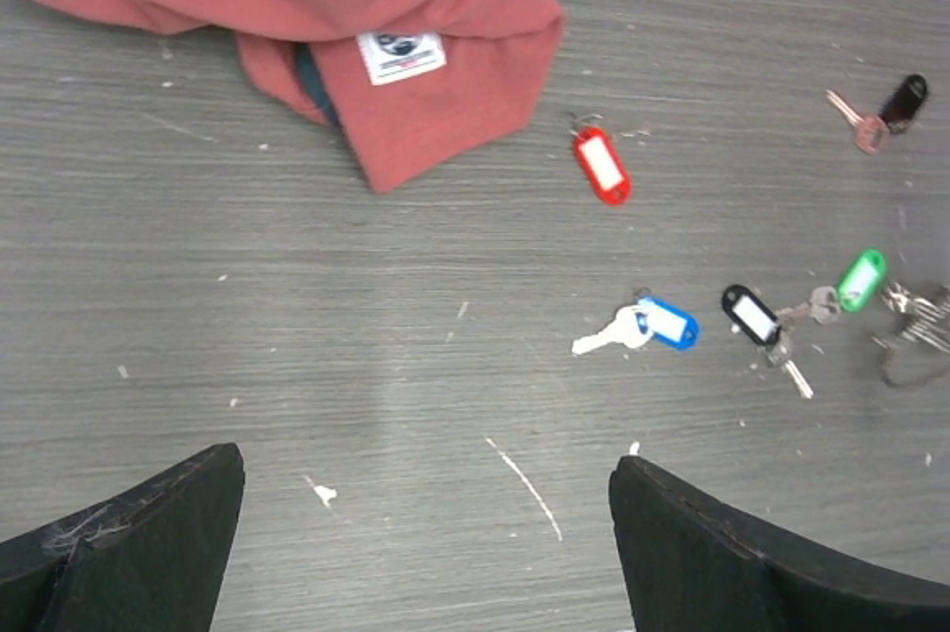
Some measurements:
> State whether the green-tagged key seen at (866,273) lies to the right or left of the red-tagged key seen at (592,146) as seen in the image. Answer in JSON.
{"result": "right"}
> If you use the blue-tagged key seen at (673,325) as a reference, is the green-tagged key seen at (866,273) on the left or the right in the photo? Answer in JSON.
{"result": "right"}
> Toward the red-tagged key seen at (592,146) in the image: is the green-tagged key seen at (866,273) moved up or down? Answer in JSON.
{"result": "up"}
